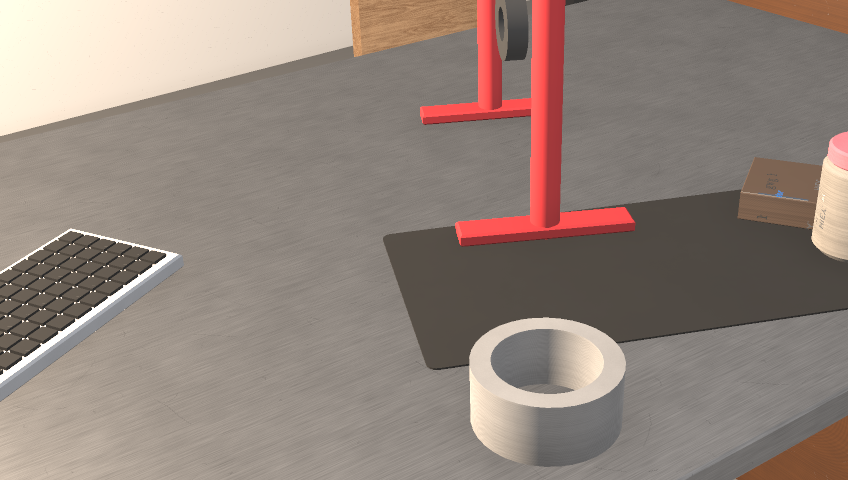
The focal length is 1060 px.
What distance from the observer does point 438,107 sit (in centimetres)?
122.3

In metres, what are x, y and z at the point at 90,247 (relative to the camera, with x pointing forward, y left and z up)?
(0.952, 0.298, -0.007)

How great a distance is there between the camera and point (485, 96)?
120.5 centimetres

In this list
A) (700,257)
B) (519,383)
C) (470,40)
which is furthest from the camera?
(470,40)

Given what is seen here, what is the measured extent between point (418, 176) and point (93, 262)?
0.338 m

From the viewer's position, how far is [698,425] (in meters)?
0.726

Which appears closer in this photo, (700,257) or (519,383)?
(519,383)

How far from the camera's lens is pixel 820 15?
1.466 meters

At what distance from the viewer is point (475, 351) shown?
72.9 cm

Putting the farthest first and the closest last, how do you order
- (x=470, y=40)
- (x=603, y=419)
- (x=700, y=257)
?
(x=470, y=40) > (x=700, y=257) > (x=603, y=419)

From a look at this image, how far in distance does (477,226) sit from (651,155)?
256 millimetres

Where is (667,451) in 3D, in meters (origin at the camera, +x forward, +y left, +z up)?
(0.703, -0.161, -0.140)

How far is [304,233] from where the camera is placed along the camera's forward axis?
3.260ft

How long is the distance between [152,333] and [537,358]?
31.3 centimetres

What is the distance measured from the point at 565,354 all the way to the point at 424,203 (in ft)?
1.055

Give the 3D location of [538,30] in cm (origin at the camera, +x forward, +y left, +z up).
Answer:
(87.3, -9.4, 17.2)

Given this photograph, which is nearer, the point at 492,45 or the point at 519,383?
the point at 519,383

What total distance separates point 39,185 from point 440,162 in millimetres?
419

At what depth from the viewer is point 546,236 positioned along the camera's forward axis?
3.145ft

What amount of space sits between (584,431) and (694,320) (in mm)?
196

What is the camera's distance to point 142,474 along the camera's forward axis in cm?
70.4

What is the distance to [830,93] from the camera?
1.251 metres

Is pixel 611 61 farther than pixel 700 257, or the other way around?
pixel 611 61
